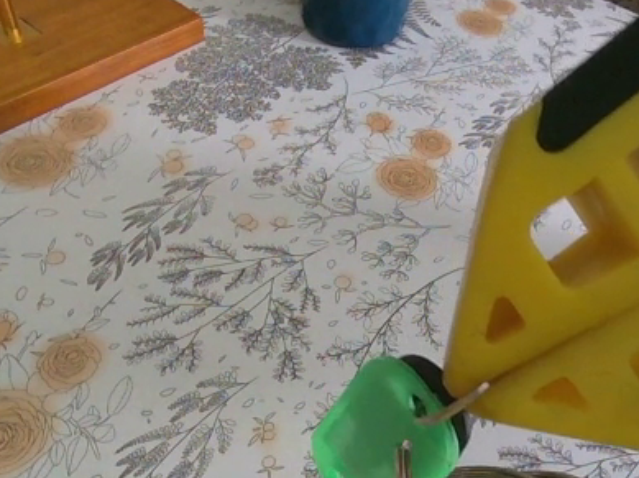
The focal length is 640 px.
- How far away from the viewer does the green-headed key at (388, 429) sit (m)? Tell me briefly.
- Along the camera's viewing axis, the green-headed key at (388, 429) is 0.10m out.
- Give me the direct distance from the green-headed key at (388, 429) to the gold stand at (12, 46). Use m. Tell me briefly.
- The green-headed key at (388, 429) and the gold stand at (12, 46) sit about 0.43m from each other.
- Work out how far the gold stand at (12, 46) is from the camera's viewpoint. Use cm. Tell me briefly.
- The z-distance from the camera to the gold stand at (12, 46) is 44cm.
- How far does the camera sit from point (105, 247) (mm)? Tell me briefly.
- The z-distance from the camera to point (105, 247) is 354mm.
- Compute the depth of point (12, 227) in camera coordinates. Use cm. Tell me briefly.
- Along the camera's viewing axis, point (12, 227) is 36cm out.
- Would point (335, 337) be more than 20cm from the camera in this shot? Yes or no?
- yes
